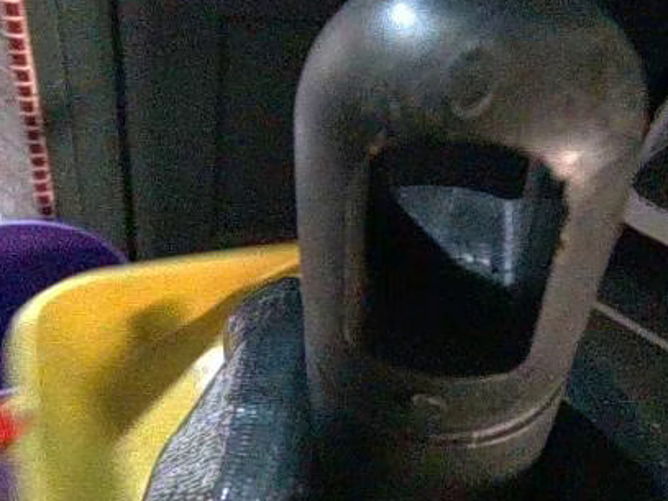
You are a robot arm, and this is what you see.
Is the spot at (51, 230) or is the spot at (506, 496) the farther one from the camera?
The spot at (51, 230).
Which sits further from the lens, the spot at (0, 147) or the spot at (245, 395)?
The spot at (0, 147).
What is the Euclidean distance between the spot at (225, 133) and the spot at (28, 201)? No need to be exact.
12 inches.
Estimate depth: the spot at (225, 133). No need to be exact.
38 inches.
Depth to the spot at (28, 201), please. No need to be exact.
38 inches.
